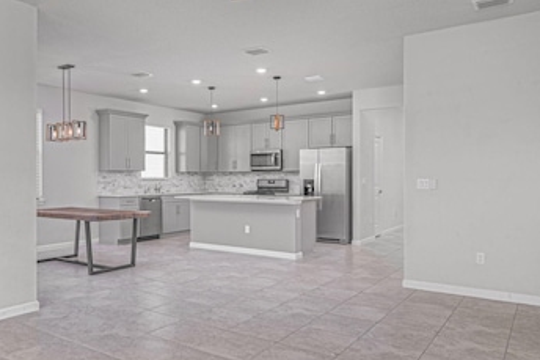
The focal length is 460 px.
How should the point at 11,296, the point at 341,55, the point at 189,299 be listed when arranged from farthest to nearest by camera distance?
1. the point at 341,55
2. the point at 189,299
3. the point at 11,296

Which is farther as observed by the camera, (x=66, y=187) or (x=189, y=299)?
(x=66, y=187)

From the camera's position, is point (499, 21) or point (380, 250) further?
point (380, 250)

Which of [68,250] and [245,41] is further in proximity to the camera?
[68,250]

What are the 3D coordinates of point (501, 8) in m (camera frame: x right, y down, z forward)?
(2.03, -1.54, 4.49)

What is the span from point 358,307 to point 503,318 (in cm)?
115

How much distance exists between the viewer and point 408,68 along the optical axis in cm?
527

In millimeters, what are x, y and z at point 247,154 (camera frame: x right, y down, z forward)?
(-545, -552, 10038)

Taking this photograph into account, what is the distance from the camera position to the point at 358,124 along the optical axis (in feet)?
27.9

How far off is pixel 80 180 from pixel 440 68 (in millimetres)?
5932

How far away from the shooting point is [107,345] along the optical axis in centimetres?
319

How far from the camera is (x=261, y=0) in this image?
159 inches

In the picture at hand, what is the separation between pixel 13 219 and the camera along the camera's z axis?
12.1 ft

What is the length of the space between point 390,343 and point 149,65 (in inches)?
176

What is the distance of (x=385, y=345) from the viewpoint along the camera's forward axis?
11.4ft

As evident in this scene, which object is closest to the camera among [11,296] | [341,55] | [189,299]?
[11,296]

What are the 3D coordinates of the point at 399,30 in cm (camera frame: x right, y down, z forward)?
(131, -156, 505)

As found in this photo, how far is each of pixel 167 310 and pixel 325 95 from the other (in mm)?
5868

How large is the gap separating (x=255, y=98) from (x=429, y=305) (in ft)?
17.9

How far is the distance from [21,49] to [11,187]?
1211 millimetres

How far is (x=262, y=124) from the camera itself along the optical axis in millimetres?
9850

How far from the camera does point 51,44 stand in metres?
4.98

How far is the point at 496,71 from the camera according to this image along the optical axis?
485 cm
